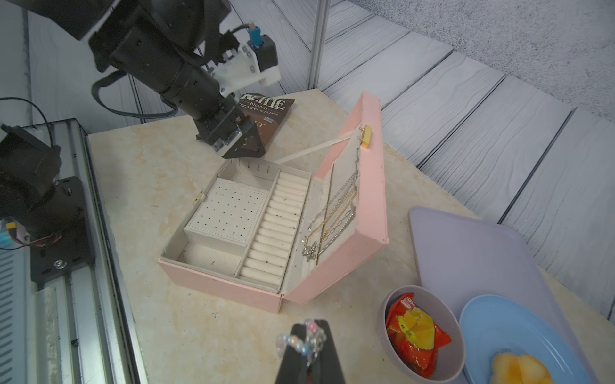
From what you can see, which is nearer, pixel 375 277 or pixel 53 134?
pixel 375 277

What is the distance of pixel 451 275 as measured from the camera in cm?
40.7

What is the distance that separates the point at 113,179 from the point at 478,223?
2.593 feet

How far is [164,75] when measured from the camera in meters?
0.228

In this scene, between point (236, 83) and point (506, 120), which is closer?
point (236, 83)

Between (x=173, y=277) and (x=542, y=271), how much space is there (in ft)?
2.302

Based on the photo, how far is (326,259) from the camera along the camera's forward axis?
184 millimetres

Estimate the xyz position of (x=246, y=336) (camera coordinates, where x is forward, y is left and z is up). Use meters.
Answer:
(0.310, 0.083, -0.178)

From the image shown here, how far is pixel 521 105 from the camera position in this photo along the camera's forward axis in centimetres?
43.0

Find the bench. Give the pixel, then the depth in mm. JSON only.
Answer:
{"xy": [199, 333], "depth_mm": 305}

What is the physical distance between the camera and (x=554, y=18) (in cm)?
36.3

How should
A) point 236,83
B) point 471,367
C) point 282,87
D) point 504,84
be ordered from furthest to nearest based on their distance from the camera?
point 282,87, point 504,84, point 471,367, point 236,83

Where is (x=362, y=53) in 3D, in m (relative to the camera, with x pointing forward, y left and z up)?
(0.637, -0.172, 0.418)

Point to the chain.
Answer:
[300, 343]

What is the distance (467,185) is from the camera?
531 mm

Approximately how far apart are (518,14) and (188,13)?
557 millimetres

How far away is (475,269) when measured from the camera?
0.421 m

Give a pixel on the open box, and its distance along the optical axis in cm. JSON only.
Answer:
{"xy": [230, 287], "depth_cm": 28.8}

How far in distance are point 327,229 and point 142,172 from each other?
17.26 inches

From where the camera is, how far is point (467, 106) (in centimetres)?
49.1
